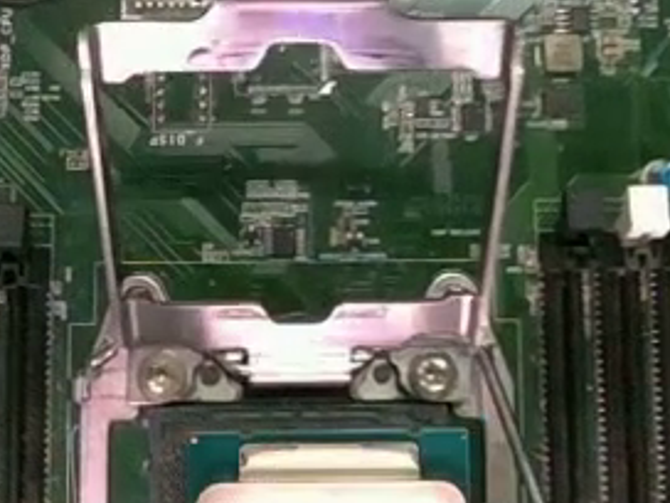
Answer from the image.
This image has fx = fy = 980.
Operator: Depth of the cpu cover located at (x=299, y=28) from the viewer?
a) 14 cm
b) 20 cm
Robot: a)
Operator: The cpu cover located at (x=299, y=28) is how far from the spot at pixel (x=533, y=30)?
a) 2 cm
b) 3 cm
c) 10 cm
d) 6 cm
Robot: d)
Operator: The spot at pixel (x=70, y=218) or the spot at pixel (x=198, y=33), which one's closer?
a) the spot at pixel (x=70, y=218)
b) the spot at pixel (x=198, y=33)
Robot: b)
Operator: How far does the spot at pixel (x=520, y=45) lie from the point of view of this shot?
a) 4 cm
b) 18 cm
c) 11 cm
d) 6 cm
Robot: b)
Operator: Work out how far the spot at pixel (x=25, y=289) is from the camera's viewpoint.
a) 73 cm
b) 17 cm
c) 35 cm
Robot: b)
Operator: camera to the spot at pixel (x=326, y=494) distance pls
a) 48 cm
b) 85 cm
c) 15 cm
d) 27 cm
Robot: c)
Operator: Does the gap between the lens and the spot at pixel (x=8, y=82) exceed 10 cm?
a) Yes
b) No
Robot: a)
